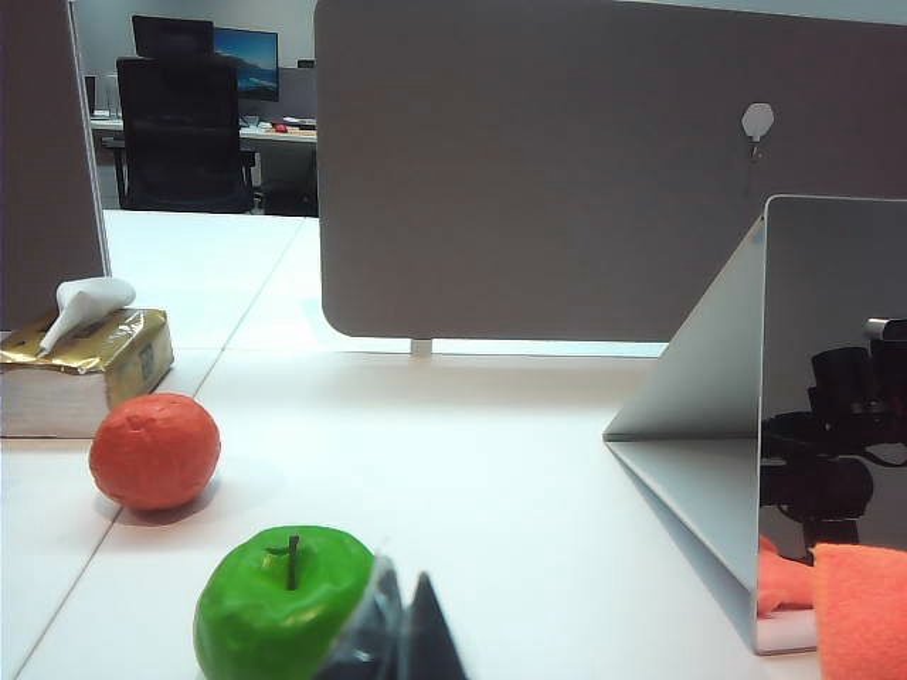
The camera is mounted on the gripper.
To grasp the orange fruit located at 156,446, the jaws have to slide left.
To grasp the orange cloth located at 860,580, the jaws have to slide right.
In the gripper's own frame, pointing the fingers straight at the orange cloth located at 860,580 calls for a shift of 14.8 cm right and 10.5 cm down.
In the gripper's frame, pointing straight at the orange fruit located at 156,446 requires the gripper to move down.
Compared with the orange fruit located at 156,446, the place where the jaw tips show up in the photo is lower.
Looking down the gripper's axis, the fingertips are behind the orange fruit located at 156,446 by 23.7 cm.
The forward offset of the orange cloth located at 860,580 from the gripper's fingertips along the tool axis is 9.5 cm.
